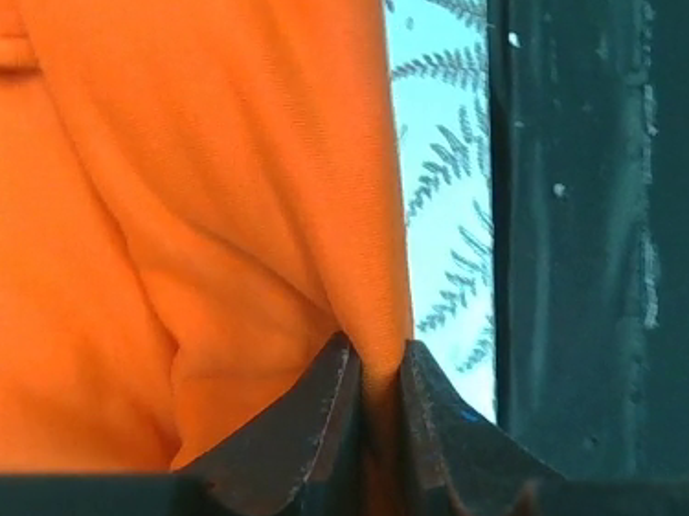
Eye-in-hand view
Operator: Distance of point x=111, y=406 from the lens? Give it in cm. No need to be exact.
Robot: 16 centimetres
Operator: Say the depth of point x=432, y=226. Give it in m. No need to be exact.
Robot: 0.21 metres
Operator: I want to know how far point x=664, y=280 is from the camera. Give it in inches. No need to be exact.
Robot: 10 inches
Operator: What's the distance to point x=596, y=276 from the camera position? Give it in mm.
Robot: 247 millimetres
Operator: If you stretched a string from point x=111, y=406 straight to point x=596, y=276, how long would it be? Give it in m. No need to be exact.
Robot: 0.17 metres
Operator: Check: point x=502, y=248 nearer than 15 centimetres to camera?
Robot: No
